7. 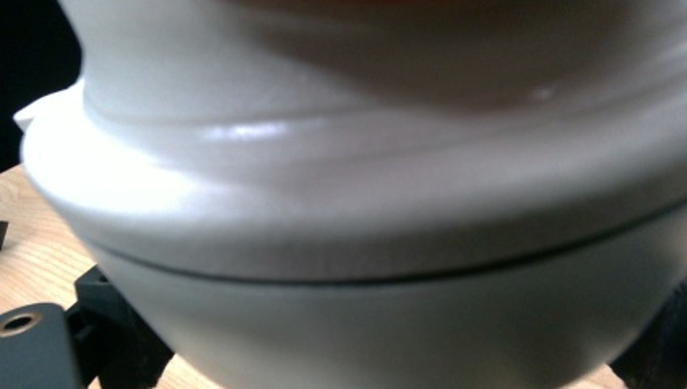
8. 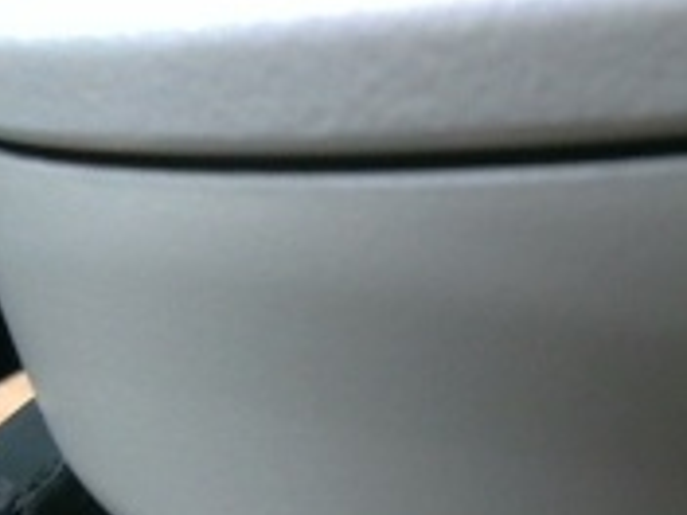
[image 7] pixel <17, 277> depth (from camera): 0.245 metres.
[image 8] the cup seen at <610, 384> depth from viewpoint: 0.044 metres.
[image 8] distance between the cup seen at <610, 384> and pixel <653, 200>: 0.010 metres.
